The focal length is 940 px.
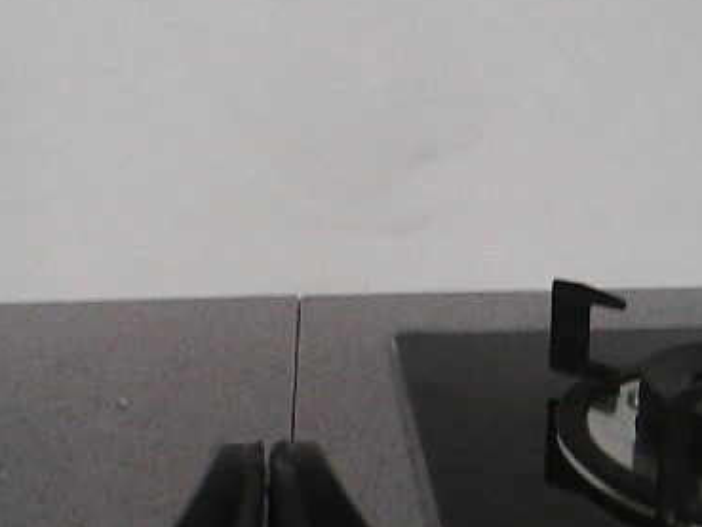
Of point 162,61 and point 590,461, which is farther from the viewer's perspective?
point 162,61

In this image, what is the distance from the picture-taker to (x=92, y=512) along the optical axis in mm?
363

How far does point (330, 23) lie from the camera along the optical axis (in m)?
0.641

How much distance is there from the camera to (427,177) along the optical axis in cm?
66.2

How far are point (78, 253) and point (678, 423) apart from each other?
44.1cm

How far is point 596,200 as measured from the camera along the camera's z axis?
66.5 centimetres

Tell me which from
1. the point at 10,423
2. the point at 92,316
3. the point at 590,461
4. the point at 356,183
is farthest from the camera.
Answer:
the point at 356,183

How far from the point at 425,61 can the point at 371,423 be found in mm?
287

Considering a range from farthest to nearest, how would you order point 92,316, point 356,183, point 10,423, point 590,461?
point 356,183 → point 92,316 → point 10,423 → point 590,461

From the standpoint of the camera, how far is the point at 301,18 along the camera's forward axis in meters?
0.641

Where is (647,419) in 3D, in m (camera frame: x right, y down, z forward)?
(0.127, 0.067, 0.419)

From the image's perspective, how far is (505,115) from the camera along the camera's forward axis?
0.653 m

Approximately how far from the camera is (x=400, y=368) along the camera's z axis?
0.535m

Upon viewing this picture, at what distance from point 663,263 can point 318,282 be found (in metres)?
0.237

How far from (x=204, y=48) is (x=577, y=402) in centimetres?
35.2

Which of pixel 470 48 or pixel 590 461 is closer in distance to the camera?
pixel 590 461

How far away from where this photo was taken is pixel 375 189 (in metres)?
0.664

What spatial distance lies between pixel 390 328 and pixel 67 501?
274 millimetres

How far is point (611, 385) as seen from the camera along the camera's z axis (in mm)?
474

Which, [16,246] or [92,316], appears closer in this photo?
[92,316]

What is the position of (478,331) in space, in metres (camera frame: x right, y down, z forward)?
(0.080, 0.043, 0.599)

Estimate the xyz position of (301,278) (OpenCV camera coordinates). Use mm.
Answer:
(-35, 11, 678)

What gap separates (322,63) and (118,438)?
1.044 feet
